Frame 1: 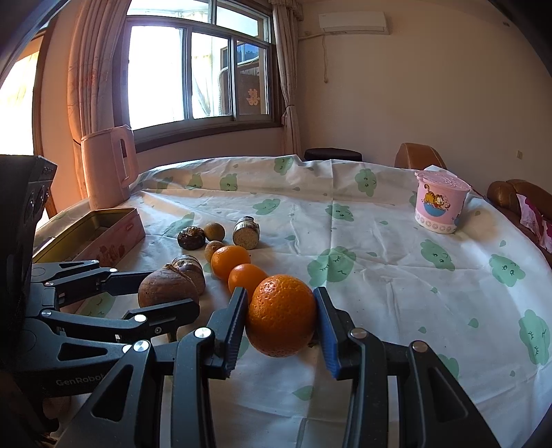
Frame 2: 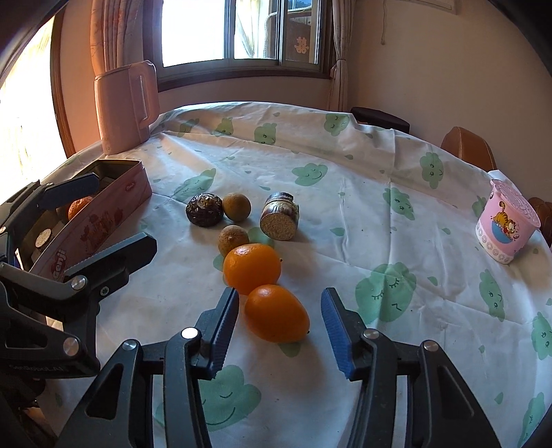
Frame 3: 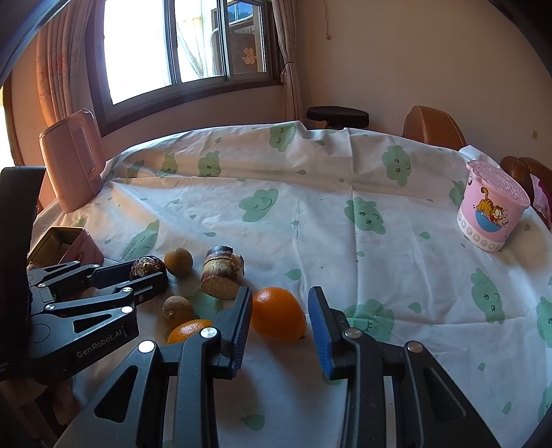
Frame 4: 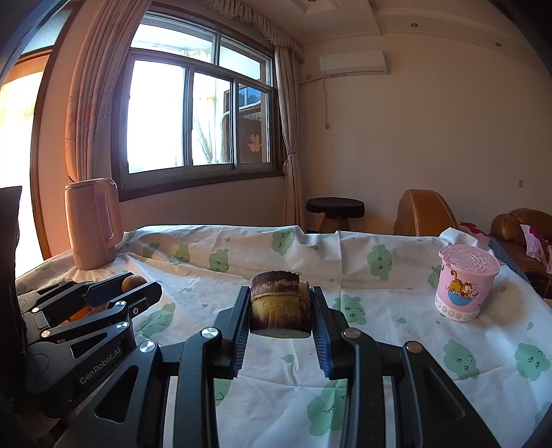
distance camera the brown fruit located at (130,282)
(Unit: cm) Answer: 13.8 cm
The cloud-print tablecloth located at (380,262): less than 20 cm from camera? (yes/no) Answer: no
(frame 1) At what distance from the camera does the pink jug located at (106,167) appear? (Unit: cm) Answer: 39.0 cm
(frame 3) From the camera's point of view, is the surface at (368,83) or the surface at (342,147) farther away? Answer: the surface at (368,83)
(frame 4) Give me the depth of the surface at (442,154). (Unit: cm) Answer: 159.9 cm
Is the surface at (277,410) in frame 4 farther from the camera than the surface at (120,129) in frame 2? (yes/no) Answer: no
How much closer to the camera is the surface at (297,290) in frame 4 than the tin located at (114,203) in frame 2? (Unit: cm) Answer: 7.8 cm
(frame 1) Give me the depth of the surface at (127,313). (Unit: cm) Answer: 9.1 cm
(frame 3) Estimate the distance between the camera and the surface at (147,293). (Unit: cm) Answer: 13.3 cm
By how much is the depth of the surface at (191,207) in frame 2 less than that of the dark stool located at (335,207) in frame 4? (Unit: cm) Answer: 170.6 cm
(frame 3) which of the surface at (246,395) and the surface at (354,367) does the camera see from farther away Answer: the surface at (246,395)
